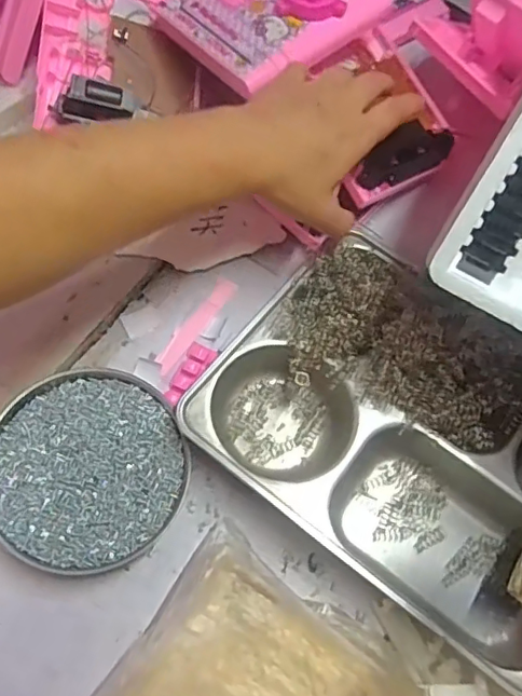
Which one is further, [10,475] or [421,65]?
[421,65]

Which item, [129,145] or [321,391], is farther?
[321,391]

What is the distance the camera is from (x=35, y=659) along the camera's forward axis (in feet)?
1.214

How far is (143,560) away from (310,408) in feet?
0.515

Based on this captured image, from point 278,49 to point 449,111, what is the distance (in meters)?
0.225

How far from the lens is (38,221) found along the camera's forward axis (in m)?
0.289

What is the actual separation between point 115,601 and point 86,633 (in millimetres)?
25

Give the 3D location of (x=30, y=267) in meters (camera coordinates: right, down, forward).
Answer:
(-0.116, -0.041, 0.303)

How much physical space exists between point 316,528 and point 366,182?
0.277m

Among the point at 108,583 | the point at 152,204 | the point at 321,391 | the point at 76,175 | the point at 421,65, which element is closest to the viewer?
the point at 76,175

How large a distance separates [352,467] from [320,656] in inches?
4.71

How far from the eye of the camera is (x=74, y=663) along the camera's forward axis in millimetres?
371

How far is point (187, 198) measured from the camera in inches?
13.75

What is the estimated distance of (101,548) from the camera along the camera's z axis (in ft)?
1.275

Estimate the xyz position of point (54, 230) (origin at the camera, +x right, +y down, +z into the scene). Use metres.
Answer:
(-0.103, -0.058, 0.301)

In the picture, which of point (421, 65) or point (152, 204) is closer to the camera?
point (152, 204)

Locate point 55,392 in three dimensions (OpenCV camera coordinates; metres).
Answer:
(-0.146, 0.031, 0.427)

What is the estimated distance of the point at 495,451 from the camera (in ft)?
1.425

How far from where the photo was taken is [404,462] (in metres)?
0.439

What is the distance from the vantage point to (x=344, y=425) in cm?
42.5

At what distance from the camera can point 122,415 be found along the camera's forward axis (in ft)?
1.397

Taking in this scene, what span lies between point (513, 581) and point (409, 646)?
79 millimetres

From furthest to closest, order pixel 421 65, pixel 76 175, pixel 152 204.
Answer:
pixel 421 65 > pixel 152 204 > pixel 76 175
